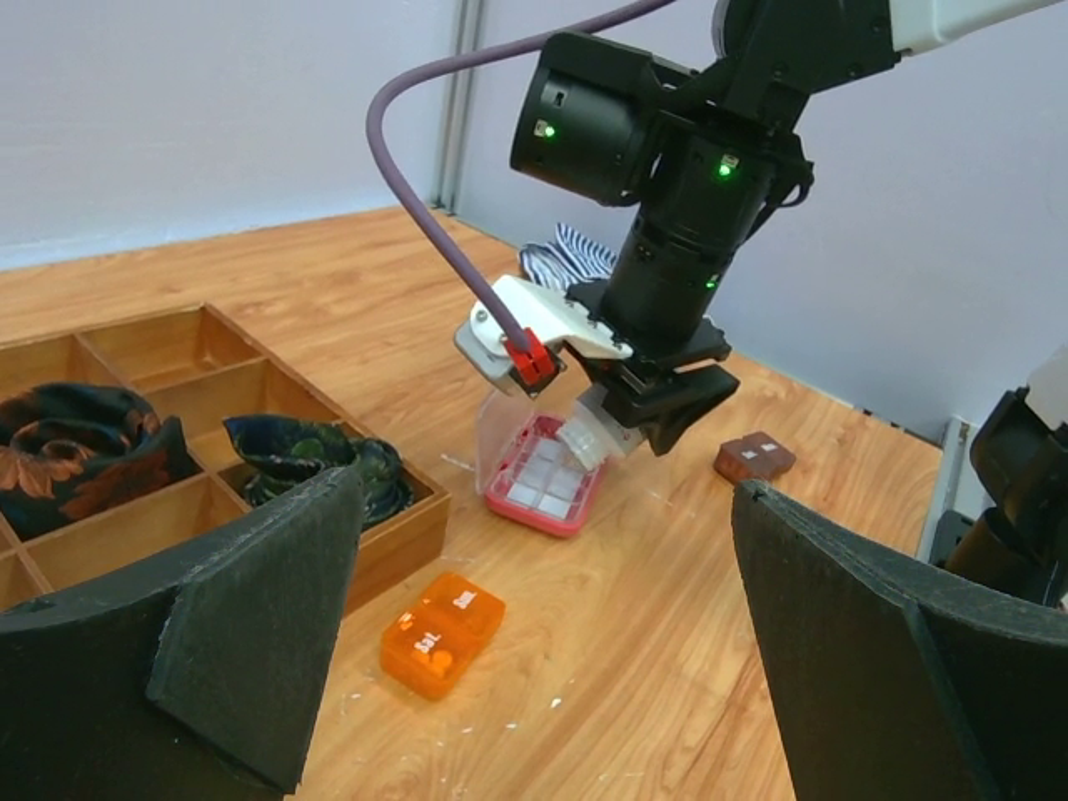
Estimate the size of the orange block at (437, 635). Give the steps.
Physical size ≈ 5.9 cm
Opposite edges: (401, 681), (477, 586)
Size in pixels = √((477 - 401)² + (681 - 586)²) = 122 px
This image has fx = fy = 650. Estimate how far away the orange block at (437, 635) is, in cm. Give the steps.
Depth = focal length · physical size / size in pixels = 650 · 5.9 / 122 = 31.4 cm
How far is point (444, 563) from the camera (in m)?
0.381
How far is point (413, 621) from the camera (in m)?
0.316
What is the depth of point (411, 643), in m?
0.308
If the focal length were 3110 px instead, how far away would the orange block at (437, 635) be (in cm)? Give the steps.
Depth = focal length · physical size / size in pixels = 3110 · 5.9 / 122 = 150.4 cm
